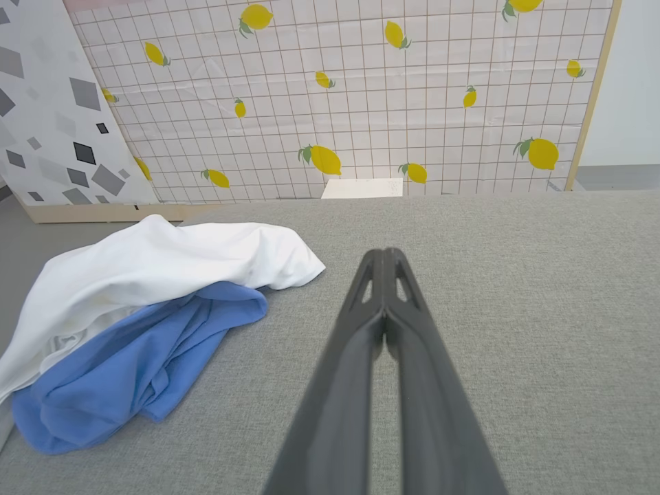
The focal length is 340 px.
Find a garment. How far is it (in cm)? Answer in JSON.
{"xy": [128, 375], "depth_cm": 20.8}
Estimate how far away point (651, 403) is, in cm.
20.1
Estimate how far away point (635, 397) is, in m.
0.205
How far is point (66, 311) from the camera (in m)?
0.206
